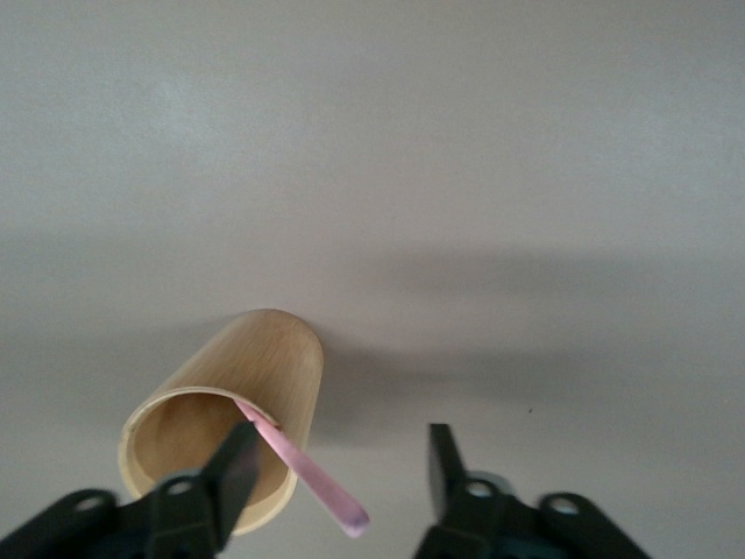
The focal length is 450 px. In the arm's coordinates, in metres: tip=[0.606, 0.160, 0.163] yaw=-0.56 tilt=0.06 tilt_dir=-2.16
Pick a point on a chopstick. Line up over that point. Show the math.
Chopstick: at (309, 478)
Spot straight below the gripper: (358, 325)
Gap right in the picture ≈ -0.013 m
Gap up in the picture ≈ -0.008 m
Picture right, in the arm's axes = (cos(yaw), sin(yaw)) = (cos(-0.56), sin(-0.56)) = (0.847, -0.531)
Picture up, in the arm's axes = (-sin(yaw), cos(yaw)) = (0.531, 0.847)
Move = gap right * picture right + gap up * picture up = -0.013 * (0.847, -0.531) + (-0.008) * (0.531, 0.847) = (-0.015, 0.000) m
New position = tip + move = (0.606, 0.160) + (-0.015, 0.000) = (0.591, 0.160) m
Distance to move = sqrt((-0.015)^2 + 0.000^2) = 0.015 m
Lined up to begin with (within 0.02 m)? 0.015 < 0.02, so yes
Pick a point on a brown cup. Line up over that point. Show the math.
Brown cup: at (232, 394)
Spot straight below the gripper: (358, 325)
Gap right in the picture ≈ -0.053 m
Gap up in the picture ≈ 0.003 m
Picture right, in the arm's axes = (cos(yaw), sin(yaw)) = (cos(-0.56), sin(-0.56)) = (0.847, -0.531)
Picture up, in the arm's axes = (-sin(yaw), cos(yaw)) = (0.531, 0.847)
Move = gap right * picture right + gap up * picture up = -0.053 * (0.847, -0.531) + 0.003 * (0.531, 0.847) = (-0.043, 0.031) m
New position = tip + move = (0.606, 0.160) + (-0.043, 0.031) = (0.563, 0.191) m
Distance to move = sqrt((-0.043)^2 + 0.031^2) = 0.053 m
Lined up to begin with (within 0.02 m)? 0.053 >= 0.02, so no
